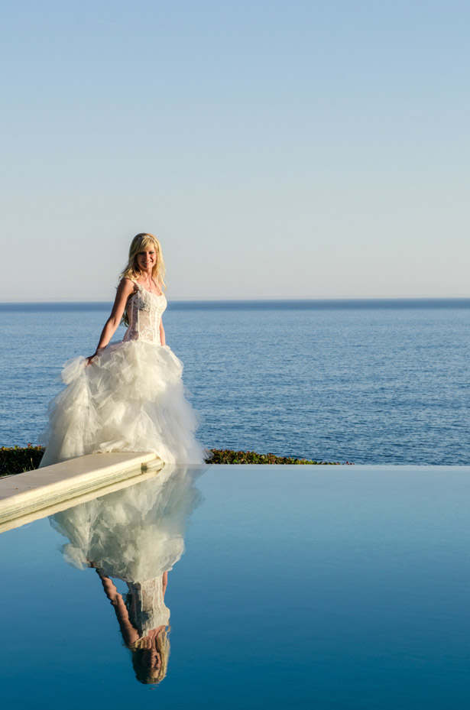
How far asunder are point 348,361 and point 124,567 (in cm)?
6556

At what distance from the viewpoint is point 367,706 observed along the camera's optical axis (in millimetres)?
2629

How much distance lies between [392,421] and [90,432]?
32802 mm

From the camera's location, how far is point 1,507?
525 centimetres

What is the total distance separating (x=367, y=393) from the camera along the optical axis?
160 feet

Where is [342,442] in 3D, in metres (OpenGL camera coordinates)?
(5.03, -4.07, -33.84)

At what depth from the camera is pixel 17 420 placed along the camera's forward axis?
127 ft

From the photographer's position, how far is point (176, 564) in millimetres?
4109

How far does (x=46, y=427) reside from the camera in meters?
7.66

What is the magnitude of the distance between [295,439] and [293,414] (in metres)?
5.81

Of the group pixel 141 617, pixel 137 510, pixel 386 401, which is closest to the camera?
pixel 141 617

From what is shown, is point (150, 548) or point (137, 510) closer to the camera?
point (150, 548)

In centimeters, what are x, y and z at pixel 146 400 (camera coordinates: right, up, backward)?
(-92, -47, -748)

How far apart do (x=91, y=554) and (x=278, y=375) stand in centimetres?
5365

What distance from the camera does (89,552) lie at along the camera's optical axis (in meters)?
4.33

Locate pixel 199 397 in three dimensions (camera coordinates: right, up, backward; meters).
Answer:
(-2.30, -2.69, -46.47)

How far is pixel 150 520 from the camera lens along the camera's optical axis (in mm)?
5094

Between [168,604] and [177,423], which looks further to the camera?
[177,423]

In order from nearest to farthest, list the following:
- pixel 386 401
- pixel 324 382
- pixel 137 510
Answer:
pixel 137 510, pixel 386 401, pixel 324 382

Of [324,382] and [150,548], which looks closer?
[150,548]

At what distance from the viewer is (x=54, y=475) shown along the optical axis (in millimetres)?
6207

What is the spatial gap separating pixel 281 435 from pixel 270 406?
8.05m

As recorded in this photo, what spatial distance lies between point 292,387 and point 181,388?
43875 mm
